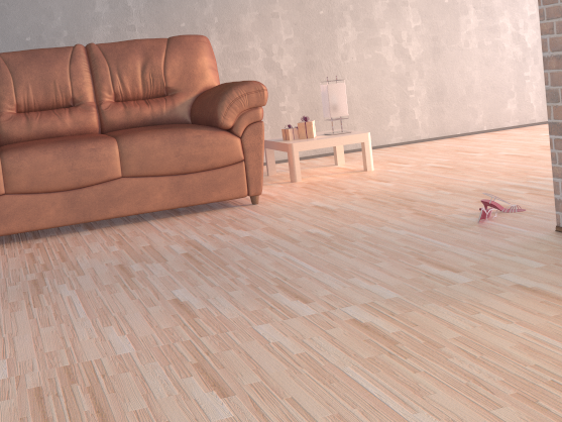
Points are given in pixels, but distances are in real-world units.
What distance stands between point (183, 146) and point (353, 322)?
2.27m

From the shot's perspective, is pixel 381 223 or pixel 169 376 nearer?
pixel 169 376

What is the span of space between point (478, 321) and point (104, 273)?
1647 mm

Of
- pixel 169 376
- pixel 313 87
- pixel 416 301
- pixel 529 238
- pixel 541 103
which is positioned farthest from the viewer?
pixel 541 103

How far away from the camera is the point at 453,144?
650 centimetres

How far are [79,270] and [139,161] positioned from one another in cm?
102

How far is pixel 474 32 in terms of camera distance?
22.9 ft

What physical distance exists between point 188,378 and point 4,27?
14.2 ft

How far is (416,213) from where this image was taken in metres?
3.99

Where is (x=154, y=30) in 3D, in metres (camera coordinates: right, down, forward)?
(-0.88, -1.25, 6.18)

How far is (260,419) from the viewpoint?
190 cm

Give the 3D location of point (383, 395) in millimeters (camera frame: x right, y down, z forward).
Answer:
(221, 393, 1951)

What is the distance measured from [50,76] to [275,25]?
200 cm

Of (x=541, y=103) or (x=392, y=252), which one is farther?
(x=541, y=103)

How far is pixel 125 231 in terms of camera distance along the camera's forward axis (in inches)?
172

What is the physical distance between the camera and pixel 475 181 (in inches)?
185

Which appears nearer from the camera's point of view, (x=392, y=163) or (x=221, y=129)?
(x=221, y=129)

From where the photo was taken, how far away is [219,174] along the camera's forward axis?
183 inches

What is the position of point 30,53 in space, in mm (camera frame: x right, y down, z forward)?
(-1425, -899, 5072)

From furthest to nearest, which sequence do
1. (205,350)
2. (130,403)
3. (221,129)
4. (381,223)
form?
(221,129)
(381,223)
(205,350)
(130,403)

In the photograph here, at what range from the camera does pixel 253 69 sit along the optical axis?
6.44m

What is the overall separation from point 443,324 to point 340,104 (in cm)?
342

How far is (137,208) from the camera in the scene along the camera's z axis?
4.54 m
